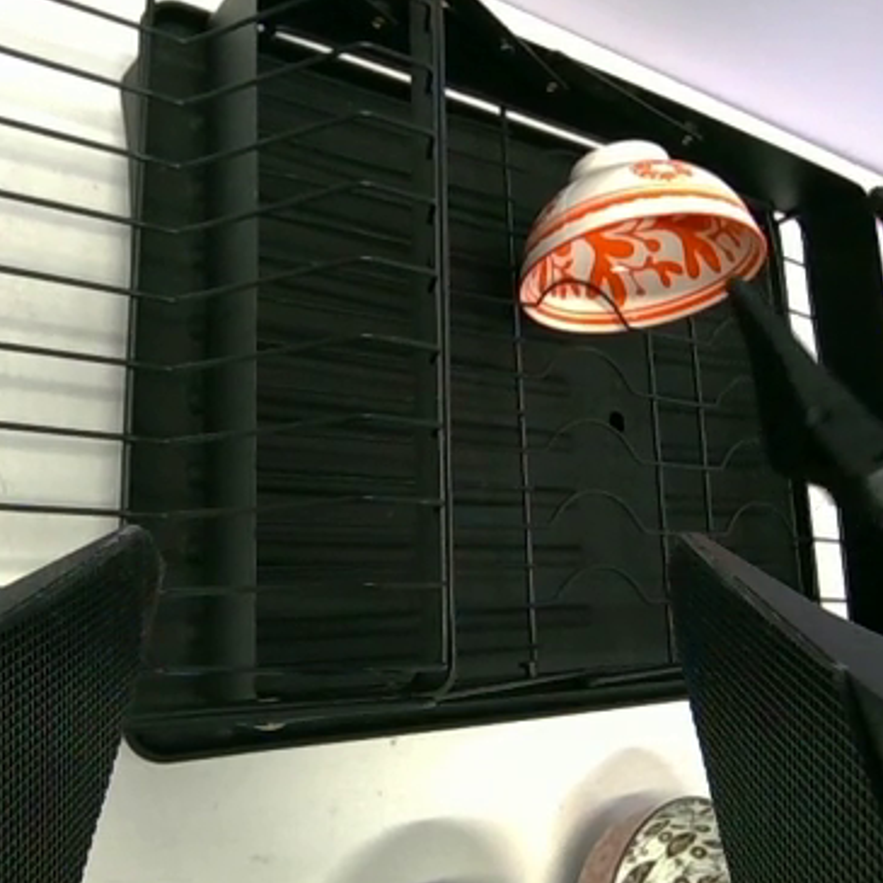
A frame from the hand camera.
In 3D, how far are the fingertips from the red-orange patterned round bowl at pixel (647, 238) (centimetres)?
36.9

